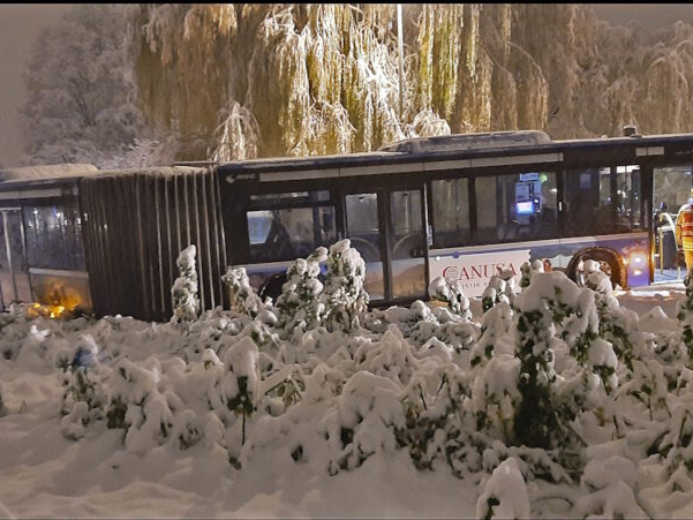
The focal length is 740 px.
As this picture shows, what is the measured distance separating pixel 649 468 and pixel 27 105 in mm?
37660

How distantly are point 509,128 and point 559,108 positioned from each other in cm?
375

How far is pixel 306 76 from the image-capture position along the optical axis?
620 inches

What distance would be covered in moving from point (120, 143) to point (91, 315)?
24583 millimetres

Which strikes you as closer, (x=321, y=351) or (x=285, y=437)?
(x=285, y=437)

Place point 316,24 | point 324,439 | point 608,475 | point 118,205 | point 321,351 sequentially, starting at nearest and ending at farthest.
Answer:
point 608,475
point 324,439
point 321,351
point 118,205
point 316,24

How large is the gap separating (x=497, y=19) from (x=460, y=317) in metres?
12.2

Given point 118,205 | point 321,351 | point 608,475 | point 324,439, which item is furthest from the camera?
point 118,205

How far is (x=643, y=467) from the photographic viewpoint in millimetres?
4614

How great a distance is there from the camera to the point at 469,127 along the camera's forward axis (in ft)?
57.9

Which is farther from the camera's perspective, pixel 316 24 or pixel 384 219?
pixel 316 24

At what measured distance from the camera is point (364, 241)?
11.6 metres

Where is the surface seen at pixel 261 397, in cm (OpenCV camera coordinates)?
(-63, 102, 547)

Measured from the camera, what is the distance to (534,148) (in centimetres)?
1208

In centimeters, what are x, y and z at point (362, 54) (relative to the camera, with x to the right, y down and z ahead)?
(35, -452, 1633)

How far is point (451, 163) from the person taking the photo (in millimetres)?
11894

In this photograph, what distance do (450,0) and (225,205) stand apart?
8.80 meters

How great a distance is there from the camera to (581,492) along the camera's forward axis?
4.18 m

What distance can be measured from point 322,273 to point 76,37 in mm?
30460

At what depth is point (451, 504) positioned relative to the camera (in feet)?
14.2

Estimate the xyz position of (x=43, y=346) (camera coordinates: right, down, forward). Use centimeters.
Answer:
(-348, 99, 842)

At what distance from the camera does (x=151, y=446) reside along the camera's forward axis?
5.16 meters

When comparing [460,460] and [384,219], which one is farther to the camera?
[384,219]
